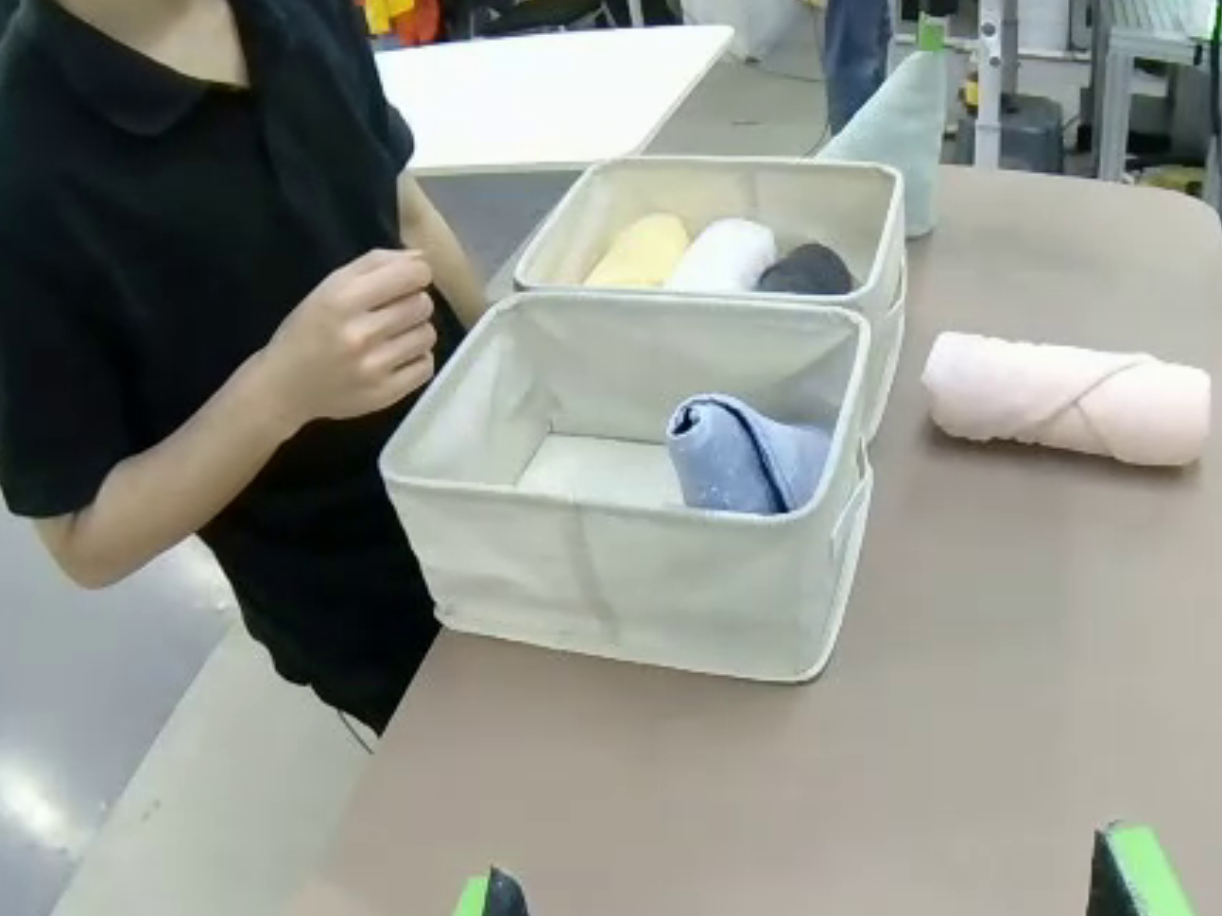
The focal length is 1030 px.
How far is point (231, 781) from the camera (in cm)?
171.0
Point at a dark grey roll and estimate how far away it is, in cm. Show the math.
Position in the image: (806, 267)
Endpoints: (773, 265), (850, 271)
Apparent size = sqrt((850 - 773)**2 + (271 - 265)**2) = 77 px
True size ~ 6.7 cm
Depth = focal length * true size / apparent size = 1030 * 6.7 / 77 = 89.6 cm
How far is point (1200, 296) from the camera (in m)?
0.898
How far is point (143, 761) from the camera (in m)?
1.755
